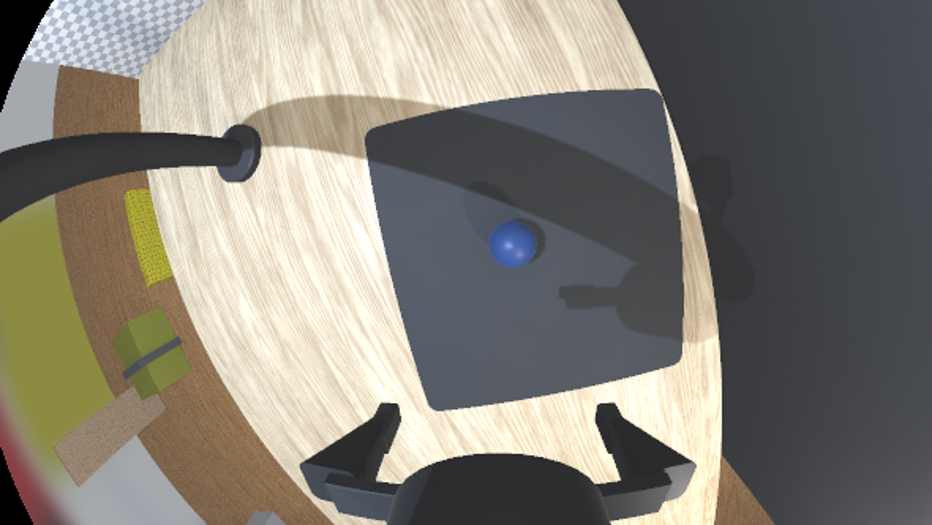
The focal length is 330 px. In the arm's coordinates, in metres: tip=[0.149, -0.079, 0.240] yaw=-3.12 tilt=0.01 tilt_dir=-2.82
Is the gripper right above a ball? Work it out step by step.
Ball: pixel (512, 244)
Going straight down, the gripper lands at: (494, 273)
Offset right in the image ~ 0.019 m
Offset up in the image ~ 0.046 m
Image right, in the arm's axes = (cos(yaw), sin(yaw)) = (cos(-3.12), sin(-3.12)) = (-1.000, -0.022)
Image up, in the arm's axes = (-sin(yaw), cos(yaw)) = (0.022, -1.000)
Move = offset right * image right + offset up * image up = 0.019 * (-1.000, -0.022) + 0.046 * (0.022, -1.000) = (-0.018, -0.046) m
Goal = tip + move = (0.149, -0.079) + (-0.018, -0.046) = (0.131, -0.125) m
Distance to move = sqrt((-0.018)**2 + (-0.046)**2) = 0.049 m
Lined up (within 0.02 m)? 0.049 >= 0.02, so no
